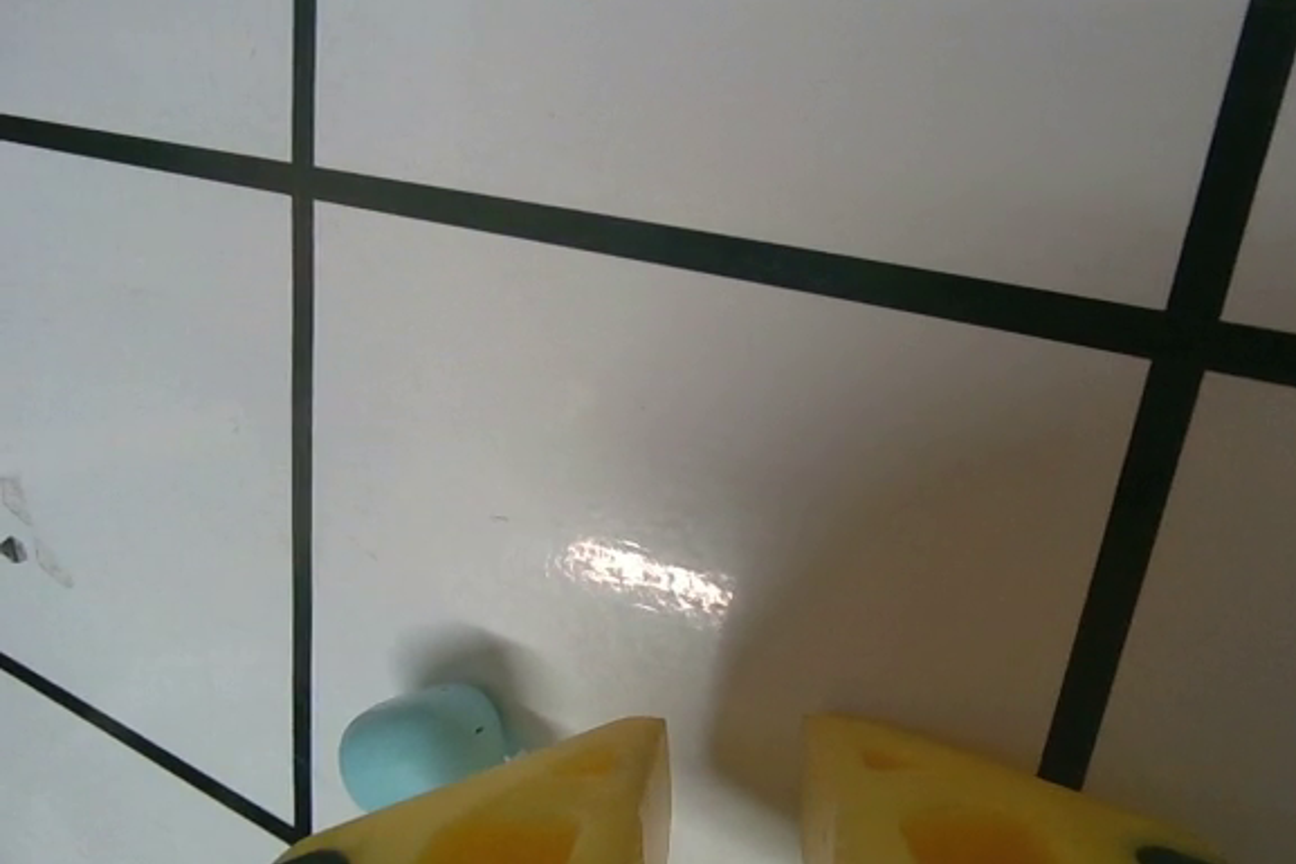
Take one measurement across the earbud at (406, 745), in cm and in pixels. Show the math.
Actual size ≈ 2.0 cm
Edges: (340, 769), (499, 713)
Size in pixels = sqrt((499 - 340)^2 + (769 - 713)^2) = 169 px
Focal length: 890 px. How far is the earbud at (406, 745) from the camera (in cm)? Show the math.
Distance from the camera = focal length * actual size / size in pixels = 890 * 2.0 / 169 = 10.5 cm
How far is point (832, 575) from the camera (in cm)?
8.7
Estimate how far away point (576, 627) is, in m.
0.103
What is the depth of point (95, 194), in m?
0.128
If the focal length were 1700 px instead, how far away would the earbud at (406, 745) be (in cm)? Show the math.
Distance from the camera = focal length * actual size / size in pixels = 1700 * 2.0 / 169 = 20.1 cm
